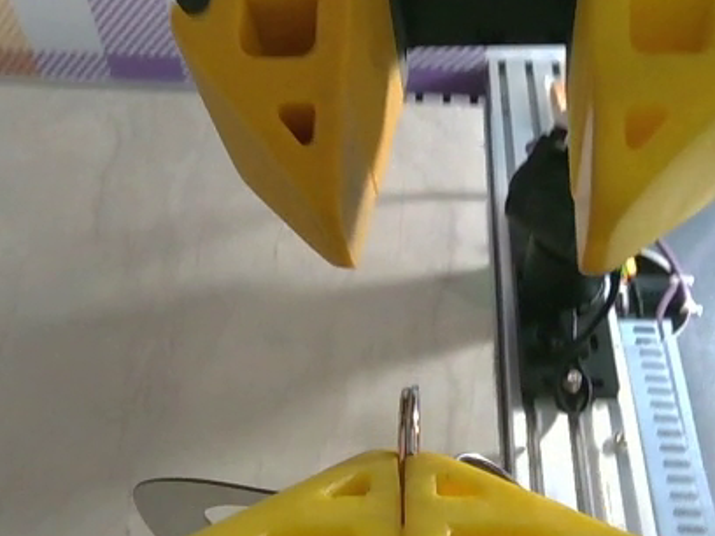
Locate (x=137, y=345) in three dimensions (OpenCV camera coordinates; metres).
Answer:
(-0.166, 0.058, 0.534)

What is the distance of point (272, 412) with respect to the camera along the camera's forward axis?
49.6 cm

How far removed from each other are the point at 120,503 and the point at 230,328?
0.475 feet

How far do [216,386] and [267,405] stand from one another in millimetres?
41

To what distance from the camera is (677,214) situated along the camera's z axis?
88mm

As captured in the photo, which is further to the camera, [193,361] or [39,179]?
[39,179]

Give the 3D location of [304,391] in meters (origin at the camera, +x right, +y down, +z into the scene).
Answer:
(-0.038, 0.089, 0.505)

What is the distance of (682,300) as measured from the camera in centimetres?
53.9

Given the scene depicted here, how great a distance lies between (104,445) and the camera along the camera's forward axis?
48.4 centimetres

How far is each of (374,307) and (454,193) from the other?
14.7cm

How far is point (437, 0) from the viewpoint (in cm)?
14.0

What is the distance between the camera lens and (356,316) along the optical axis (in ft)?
1.790

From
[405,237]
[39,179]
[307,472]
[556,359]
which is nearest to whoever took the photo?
[307,472]

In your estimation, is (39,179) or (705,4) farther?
(39,179)

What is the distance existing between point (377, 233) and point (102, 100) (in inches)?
13.50

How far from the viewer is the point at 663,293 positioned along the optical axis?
0.550 m

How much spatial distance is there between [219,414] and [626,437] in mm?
284

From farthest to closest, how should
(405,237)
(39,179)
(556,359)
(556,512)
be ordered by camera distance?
(39,179)
(405,237)
(556,359)
(556,512)

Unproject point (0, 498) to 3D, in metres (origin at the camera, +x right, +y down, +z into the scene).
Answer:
(-0.230, 0.149, 0.464)

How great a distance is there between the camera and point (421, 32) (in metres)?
0.147

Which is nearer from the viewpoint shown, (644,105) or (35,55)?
(644,105)

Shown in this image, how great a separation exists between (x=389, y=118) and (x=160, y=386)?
43.3cm

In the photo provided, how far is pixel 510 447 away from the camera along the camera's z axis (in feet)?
1.555
